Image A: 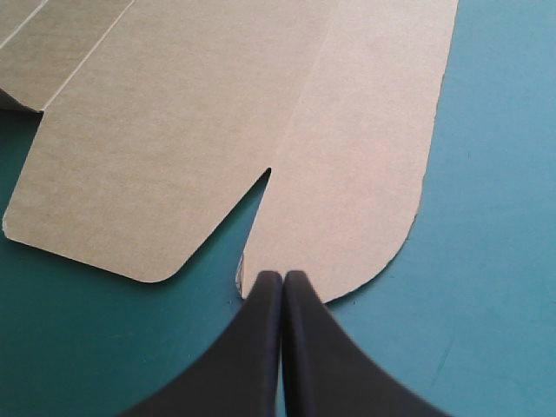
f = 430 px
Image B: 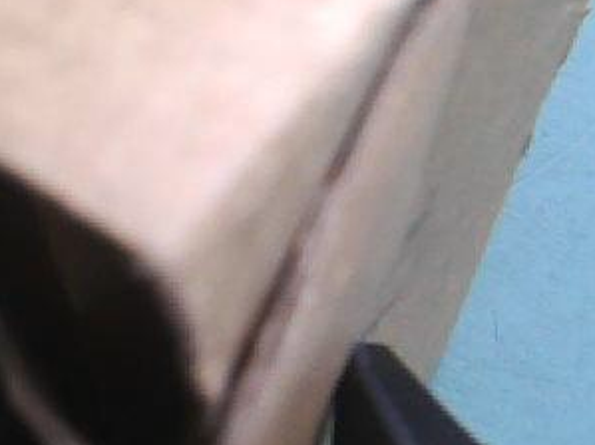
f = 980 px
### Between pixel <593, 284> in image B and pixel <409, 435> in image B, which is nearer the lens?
Pixel <409, 435> in image B is closer to the camera.

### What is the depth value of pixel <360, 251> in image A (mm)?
Close to 262 mm.

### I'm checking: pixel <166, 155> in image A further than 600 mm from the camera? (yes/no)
no

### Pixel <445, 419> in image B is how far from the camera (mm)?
It's 103 mm away.

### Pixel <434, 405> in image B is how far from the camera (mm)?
It's about 105 mm away.

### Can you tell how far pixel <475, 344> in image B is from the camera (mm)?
That's 254 mm.

